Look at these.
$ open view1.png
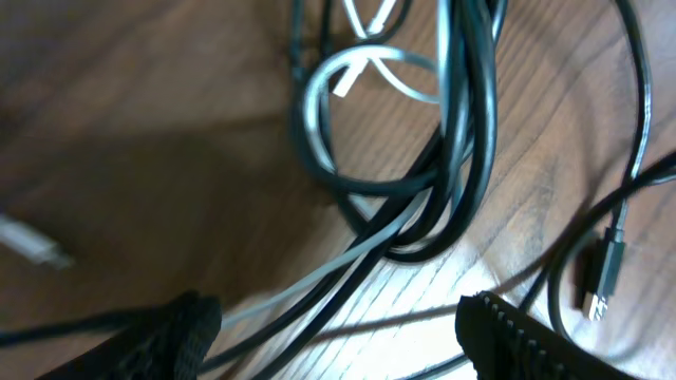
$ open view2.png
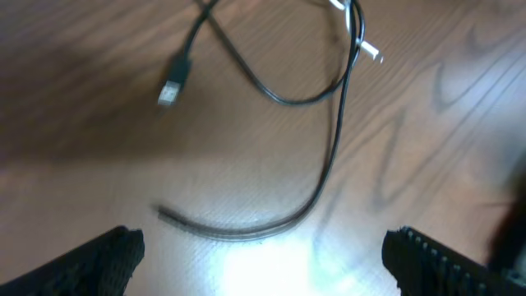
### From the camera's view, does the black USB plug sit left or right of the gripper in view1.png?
right

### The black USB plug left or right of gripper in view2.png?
left

